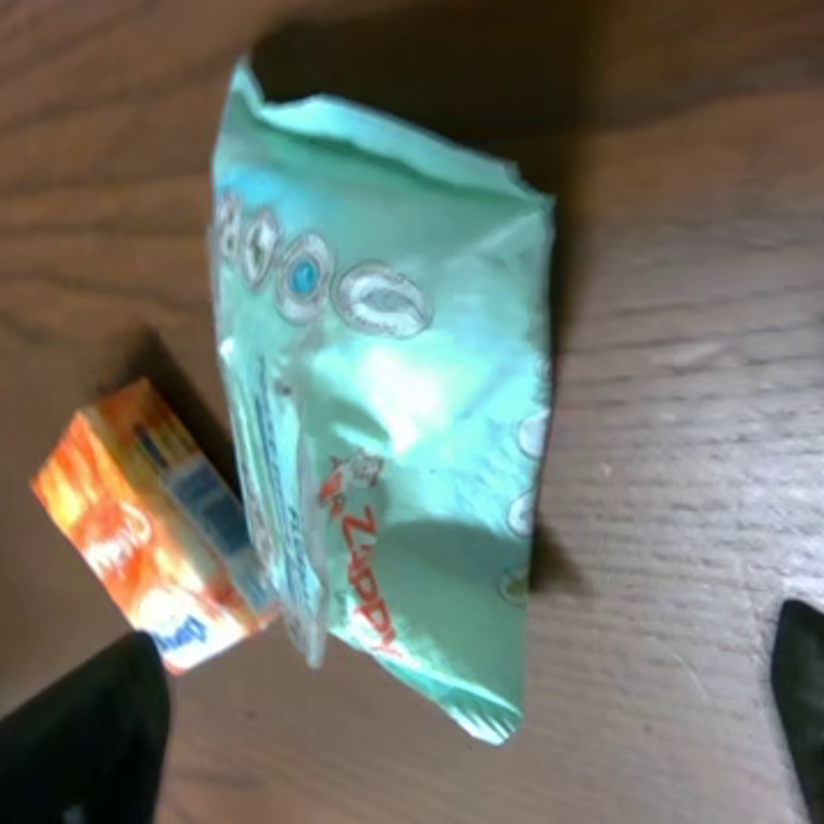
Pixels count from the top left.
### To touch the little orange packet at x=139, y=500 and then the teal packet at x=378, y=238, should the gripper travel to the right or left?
Right

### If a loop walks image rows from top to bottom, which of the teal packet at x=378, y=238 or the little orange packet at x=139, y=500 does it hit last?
The little orange packet

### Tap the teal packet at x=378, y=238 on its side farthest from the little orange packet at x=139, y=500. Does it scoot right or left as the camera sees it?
Left

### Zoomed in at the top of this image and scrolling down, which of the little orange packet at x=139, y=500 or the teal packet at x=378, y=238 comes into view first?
The teal packet

